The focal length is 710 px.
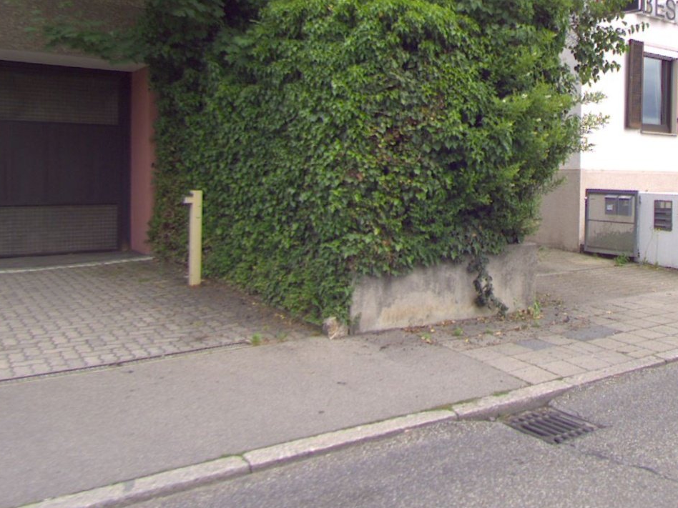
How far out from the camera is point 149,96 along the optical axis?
10.8 m

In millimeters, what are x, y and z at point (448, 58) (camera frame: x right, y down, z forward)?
(992, -1722, 6307)

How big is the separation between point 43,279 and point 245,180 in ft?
8.92

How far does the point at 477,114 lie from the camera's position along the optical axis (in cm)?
673

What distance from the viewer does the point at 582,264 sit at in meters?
10.6

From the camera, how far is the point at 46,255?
11.0 m

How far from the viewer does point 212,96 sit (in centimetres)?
885

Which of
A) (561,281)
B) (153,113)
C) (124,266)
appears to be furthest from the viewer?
(153,113)

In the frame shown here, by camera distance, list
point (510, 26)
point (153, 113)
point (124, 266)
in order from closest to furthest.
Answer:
1. point (510, 26)
2. point (124, 266)
3. point (153, 113)

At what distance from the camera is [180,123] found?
9.97 m

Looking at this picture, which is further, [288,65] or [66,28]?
[66,28]

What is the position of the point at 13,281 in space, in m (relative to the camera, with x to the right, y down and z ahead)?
(-3.59, 0.27, 8.80)

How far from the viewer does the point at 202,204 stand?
8.36 m

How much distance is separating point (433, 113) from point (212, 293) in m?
3.17

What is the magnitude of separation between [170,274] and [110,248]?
10.4 feet

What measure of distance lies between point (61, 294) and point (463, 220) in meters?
4.26

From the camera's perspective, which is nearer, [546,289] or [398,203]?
[398,203]

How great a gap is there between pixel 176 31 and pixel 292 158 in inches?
137

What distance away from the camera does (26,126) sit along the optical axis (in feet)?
36.2

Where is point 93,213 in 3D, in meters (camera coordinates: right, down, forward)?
(-3.67, -0.63, 11.66)

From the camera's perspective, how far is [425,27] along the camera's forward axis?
622 centimetres

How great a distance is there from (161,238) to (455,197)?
518 cm

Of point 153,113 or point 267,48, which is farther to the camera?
point 153,113
